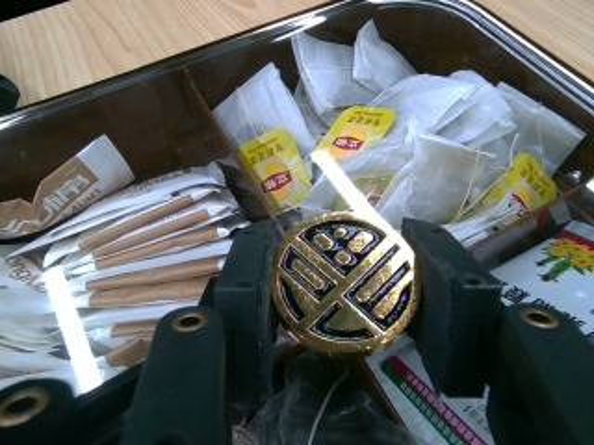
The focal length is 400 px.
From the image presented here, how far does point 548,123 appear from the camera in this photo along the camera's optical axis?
156mm

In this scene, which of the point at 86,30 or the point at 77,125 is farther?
the point at 86,30

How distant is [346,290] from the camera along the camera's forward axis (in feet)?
0.281

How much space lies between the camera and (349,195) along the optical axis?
13.9 cm

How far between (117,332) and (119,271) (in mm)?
25

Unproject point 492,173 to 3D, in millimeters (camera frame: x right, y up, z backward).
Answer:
(70, 18, -142)

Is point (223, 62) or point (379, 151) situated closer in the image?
point (379, 151)

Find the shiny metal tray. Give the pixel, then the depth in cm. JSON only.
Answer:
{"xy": [51, 127], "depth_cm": 15.5}

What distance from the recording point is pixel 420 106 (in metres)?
0.154

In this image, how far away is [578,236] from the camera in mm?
149

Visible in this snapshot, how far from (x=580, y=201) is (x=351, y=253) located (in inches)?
4.21

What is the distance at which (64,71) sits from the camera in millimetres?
264

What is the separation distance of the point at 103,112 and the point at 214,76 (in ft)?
0.156

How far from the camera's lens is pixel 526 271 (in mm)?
139

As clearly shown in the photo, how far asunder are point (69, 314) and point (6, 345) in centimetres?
1.7

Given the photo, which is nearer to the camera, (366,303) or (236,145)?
(366,303)

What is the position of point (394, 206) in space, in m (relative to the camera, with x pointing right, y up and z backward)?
(0.034, 0.006, -0.142)

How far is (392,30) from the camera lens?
0.193 m

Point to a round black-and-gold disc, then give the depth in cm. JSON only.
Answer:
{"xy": [344, 284], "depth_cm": 8.6}
